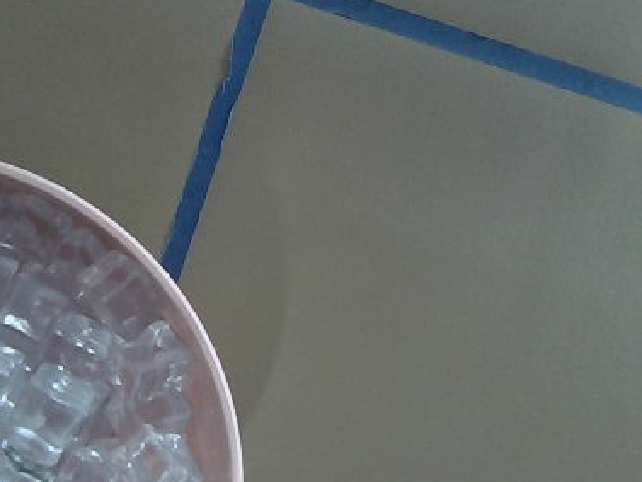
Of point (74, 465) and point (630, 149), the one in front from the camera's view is point (74, 465).
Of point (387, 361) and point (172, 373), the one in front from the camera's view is point (172, 373).
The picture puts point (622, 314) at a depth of 34.2 centimetres.
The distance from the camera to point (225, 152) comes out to 32.3 centimetres.
